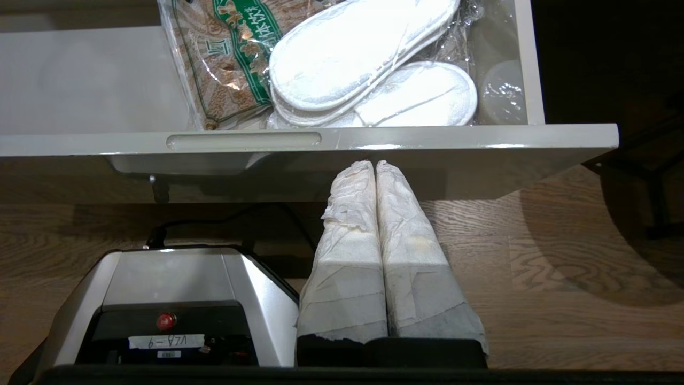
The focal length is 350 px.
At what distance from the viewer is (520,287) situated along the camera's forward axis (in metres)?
0.804

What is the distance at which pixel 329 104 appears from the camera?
420 mm

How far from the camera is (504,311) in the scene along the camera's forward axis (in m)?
0.796

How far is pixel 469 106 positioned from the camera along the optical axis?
431mm

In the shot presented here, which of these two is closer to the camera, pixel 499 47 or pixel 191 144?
pixel 191 144

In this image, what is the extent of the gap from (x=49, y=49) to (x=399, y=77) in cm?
54.6

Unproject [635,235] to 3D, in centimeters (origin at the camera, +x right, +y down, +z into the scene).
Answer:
(72.0, 10.2, 83.9)

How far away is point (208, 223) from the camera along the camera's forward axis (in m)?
0.872

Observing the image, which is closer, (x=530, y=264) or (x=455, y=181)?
(x=455, y=181)

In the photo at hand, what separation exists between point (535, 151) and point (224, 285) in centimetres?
51.7

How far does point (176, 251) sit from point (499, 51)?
1.887 ft

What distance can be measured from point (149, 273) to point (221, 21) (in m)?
0.433

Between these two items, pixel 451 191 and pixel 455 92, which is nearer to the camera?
pixel 451 191

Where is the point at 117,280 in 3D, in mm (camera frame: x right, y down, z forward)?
(-398, 153, 600)

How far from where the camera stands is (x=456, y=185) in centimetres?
35.0

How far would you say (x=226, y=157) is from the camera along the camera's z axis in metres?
0.268

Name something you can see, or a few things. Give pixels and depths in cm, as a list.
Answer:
- slippers (364, 58): 42.1 cm

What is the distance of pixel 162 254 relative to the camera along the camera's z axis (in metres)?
0.601
